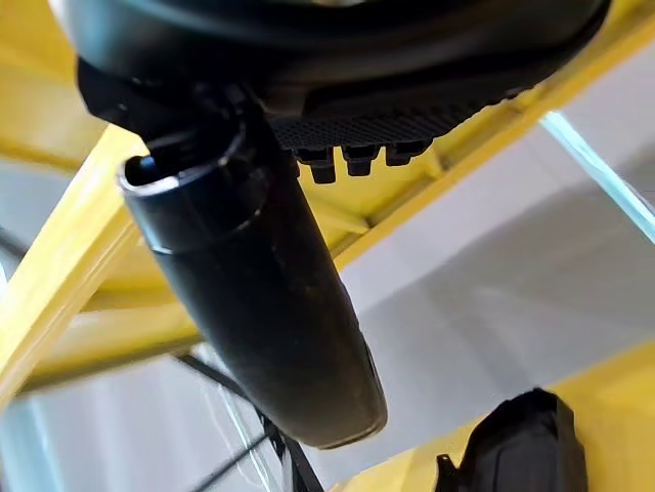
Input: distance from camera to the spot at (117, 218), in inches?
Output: 7.2 inches
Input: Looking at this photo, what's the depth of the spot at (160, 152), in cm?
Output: 5.5 centimetres
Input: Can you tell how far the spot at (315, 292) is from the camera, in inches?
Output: 2.6 inches
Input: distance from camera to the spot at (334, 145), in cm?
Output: 7.7 centimetres
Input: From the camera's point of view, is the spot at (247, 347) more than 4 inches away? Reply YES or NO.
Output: NO
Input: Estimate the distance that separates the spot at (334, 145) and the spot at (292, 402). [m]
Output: 0.065 metres
